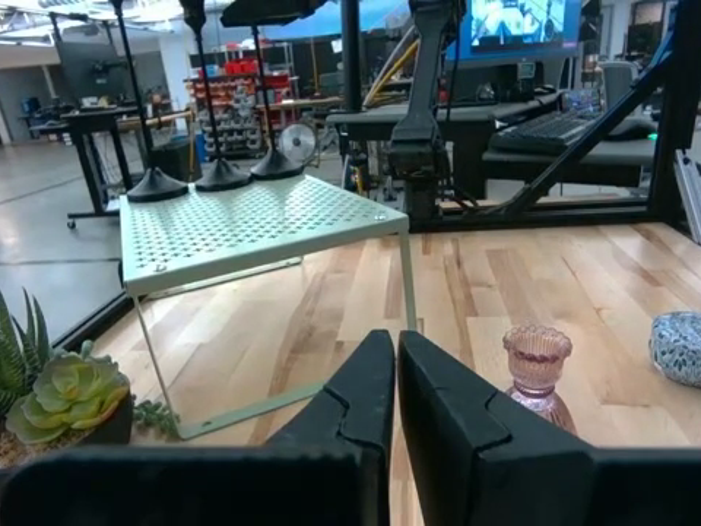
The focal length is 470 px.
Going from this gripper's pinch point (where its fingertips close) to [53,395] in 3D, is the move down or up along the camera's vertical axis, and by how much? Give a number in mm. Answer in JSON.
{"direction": "down", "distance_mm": 66}

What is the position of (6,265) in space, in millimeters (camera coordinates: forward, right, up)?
(2721, -1996, -13)

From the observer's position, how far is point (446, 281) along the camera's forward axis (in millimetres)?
605

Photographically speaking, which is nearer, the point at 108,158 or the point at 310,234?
the point at 310,234

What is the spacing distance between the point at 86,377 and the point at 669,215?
807mm

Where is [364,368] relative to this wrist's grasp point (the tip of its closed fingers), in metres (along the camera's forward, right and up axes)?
(-0.026, -0.008, 0.001)

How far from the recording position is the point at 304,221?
0.438 metres

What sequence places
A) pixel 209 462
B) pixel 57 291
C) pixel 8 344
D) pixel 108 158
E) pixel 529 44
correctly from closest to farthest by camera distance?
pixel 209 462
pixel 8 344
pixel 529 44
pixel 57 291
pixel 108 158

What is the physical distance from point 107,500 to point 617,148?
0.953 m

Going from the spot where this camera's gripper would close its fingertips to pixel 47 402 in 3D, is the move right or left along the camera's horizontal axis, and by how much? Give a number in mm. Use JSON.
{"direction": "left", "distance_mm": 204}

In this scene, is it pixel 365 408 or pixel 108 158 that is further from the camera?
pixel 108 158

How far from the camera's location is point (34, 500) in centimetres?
3.6

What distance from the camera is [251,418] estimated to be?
0.400 metres

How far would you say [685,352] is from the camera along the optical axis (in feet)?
1.261

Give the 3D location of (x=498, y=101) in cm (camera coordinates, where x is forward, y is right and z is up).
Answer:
(112.9, 35.4, 38.5)

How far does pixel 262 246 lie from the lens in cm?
37.9

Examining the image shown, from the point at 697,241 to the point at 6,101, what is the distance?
5.238 metres

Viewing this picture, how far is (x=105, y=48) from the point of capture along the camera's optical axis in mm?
3675

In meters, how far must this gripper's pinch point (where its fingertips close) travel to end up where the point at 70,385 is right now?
0.291

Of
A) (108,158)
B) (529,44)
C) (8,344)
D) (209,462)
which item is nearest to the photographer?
(209,462)

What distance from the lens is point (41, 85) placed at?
4229 millimetres

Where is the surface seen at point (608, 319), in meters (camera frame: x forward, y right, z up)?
(0.495, 0.272, -0.059)

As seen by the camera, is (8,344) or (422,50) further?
(422,50)

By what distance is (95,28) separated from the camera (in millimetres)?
3664

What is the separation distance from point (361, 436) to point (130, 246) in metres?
0.391

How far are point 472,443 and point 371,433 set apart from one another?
13 mm

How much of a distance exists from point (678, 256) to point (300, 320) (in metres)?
0.489
